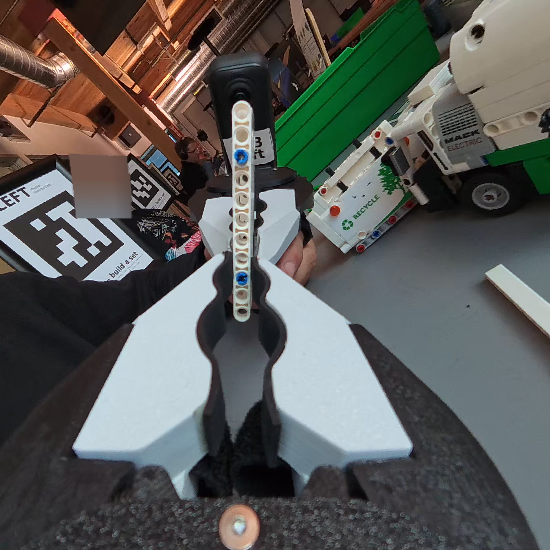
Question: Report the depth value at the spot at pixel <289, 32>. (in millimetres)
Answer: Around 4206 millimetres

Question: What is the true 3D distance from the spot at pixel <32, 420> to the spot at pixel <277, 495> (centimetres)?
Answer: Around 14.1 centimetres

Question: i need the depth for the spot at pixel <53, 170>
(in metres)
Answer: Around 0.650 metres

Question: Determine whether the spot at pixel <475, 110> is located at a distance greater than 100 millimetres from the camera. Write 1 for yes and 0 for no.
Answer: 1

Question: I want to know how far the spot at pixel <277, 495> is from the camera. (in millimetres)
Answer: Around 166 millimetres

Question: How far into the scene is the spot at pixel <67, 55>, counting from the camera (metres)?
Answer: Around 3.362 metres

